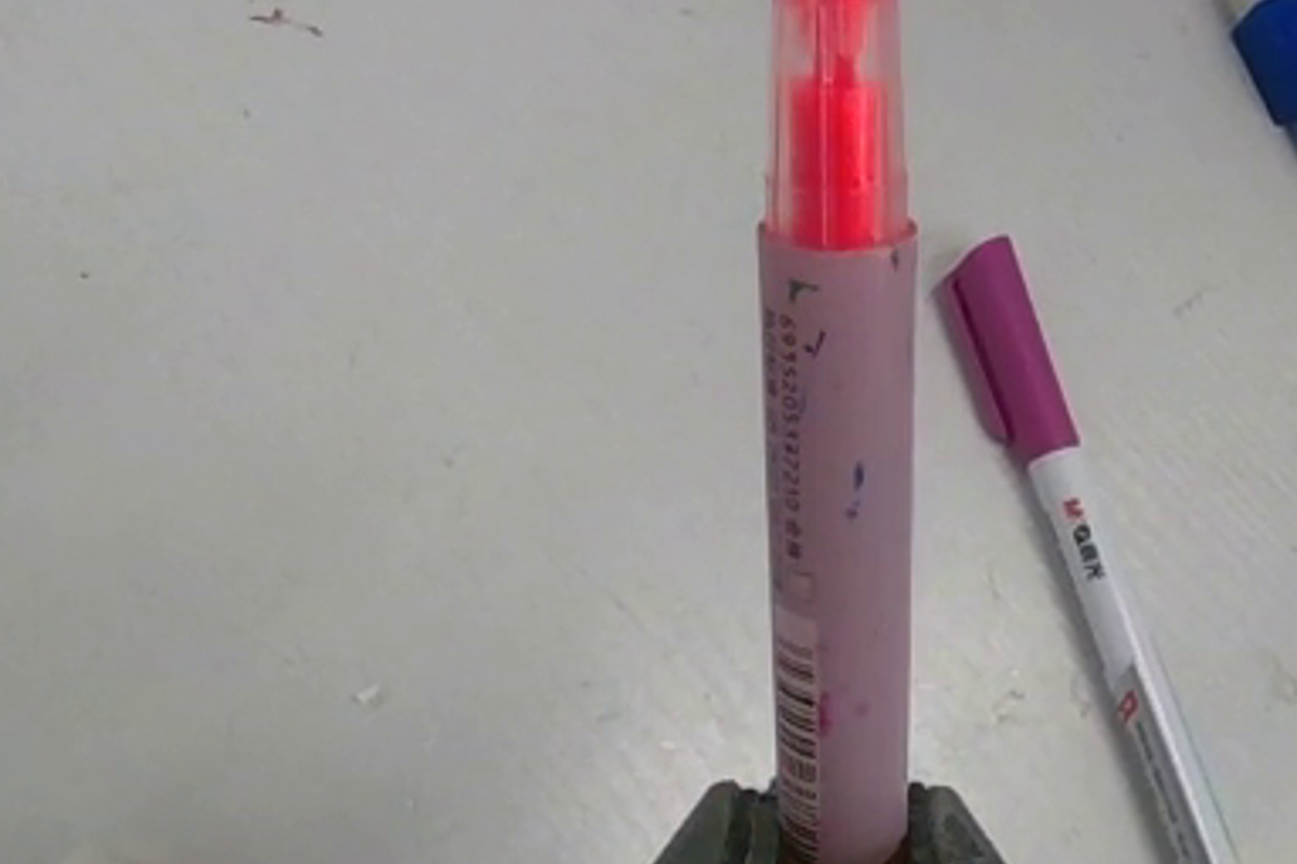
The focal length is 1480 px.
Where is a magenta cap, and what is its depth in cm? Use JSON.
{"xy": [1000, 337], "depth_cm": 26.3}
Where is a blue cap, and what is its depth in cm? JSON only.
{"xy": [1271, 11], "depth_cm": 29.4}
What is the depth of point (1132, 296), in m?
0.282
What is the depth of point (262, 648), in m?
0.225
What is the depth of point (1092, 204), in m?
0.284
